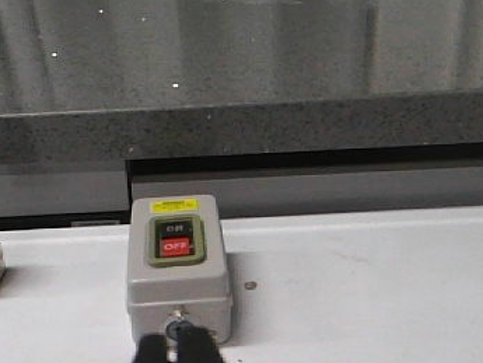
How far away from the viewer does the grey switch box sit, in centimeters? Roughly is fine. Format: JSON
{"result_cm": 37}
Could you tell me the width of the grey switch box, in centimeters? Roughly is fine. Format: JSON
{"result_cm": 6}
